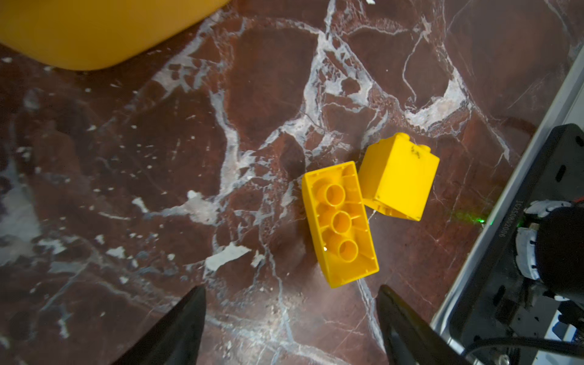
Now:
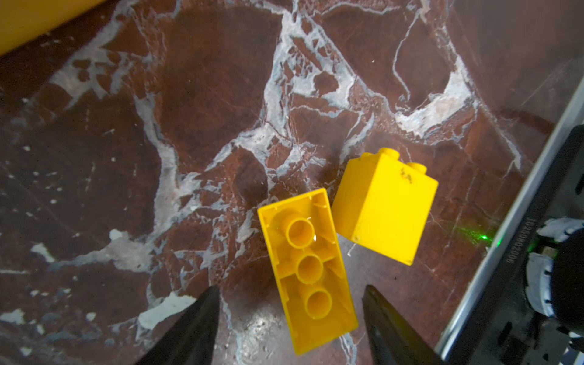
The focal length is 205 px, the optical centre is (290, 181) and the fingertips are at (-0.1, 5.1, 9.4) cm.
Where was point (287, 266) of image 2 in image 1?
[324, 220]
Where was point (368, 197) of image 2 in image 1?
[387, 167]
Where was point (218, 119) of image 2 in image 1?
[269, 110]
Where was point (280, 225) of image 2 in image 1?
[319, 189]
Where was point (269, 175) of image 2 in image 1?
[306, 155]
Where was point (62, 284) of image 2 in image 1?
[152, 230]
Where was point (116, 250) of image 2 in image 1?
[192, 206]
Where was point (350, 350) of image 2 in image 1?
[369, 302]
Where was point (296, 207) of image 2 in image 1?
[331, 176]
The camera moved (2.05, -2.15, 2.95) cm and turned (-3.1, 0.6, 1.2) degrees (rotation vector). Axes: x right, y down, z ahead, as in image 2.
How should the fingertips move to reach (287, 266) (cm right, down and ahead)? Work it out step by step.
Same point in image 1: (324, 220)
Lens distortion: small
With the camera's turn undone = (324, 220) rotated by (3.1, -0.6, -1.2) degrees = (322, 208)
Parallax in y = 208 − 266 = -58 px
Pixels from centre = 208 − 181 = 27 px
Depth = (focal length × move down − pixels from centre × move ahead) / parallax = (205 × (-2.15) − 27 × 2.95) / (-58) = (-440.75 − 79.65) / (-58) = -520.4 / (-58) = 9.0 cm
Right of the camera ≈ -0.2 cm
Down from the camera ≈ 3.5 cm
Offset = (right, down, depth) − fingertips = (-0.2, 3.5, 9.0) − (-0.1, 5.1, 9.4) = (-0.1, -1.6, -0.4) cm
Between the fingers? maybe
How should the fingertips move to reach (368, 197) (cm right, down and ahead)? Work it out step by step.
Same point in image 1: (387, 167)
Lens distortion: small
With the camera's turn undone = (387, 167) rotated by (3.1, -0.6, -1.2) degrees = (384, 154)
Parallax in y = 154 − 197 = -43 px
Pixels from centre = 154 − 181 = -27 px
Depth = (focal length × move down − pixels from centre × move ahead) / parallax = (205 × (-2.15) − (-27) × 2.95) / (-43) = (-440.75 − (-79.65)) / (-43) = -361.1 / (-43) = 8.4 cm
Right of the camera = (x − centre x) × depth / focal length = (368 − 290) × 8.4 / 205 = 3.2 cm
Down from the camera = (y − centre y) × depth / focal length = (197 − 181) × 8.4 / 205 = 0.7 cm
Offset = (right, down, depth) − fingertips = (3.2, 0.7, 8.4) − (-0.1, 5.1, 9.4) = (3.3, -4.4, -1.0) cm
Between the fingers? no
